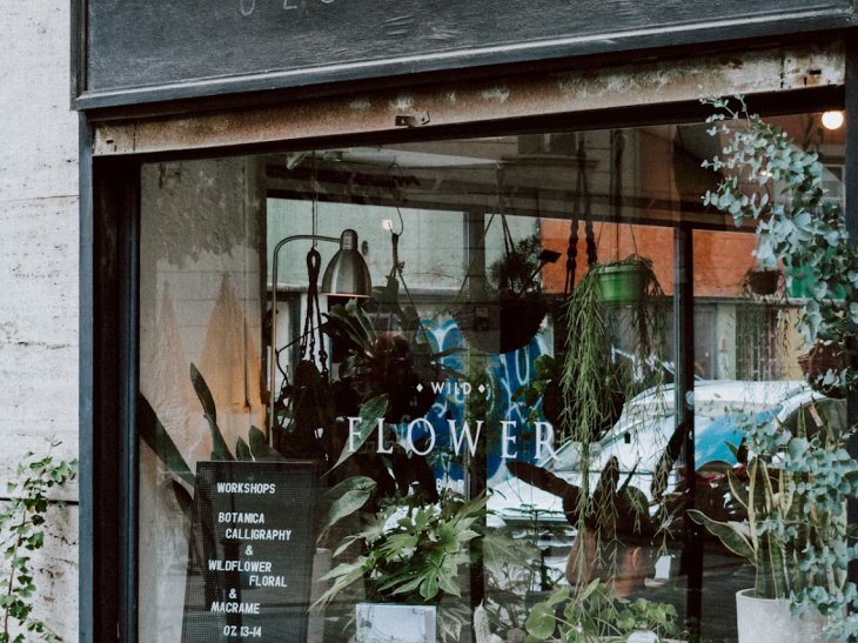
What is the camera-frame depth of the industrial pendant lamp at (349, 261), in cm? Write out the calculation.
Edge pixels: (347, 228), (347, 299)
Real size parallel to the image plane ≈ 23.1 cm
Apparent size = 299 − 228 = 71 px
Focal length ≈ 1440 px
Depth = focal length × real size / apparent size = 1440 × 23.1 / 71 = 468.5 cm
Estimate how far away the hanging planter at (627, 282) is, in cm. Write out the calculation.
Edge pixels: (597, 292), (654, 275)
Real size parallel to the image plane ≈ 17.1 cm
Apparent size = √((654 − 597)² + (292 − 275)²) = 59 px
Depth = focal length × real size / apparent size = 1440 × 17.1 / 59 = 417.4 cm
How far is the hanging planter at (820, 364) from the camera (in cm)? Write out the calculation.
Edge pixels: (801, 370), (838, 349)
Real size parallel to the image plane ≈ 10.8 cm
Apparent size = √((838 − 801)² + (370 − 349)²) = 43 px
Depth = focal length × real size / apparent size = 1440 × 10.8 / 43 = 361.7 cm
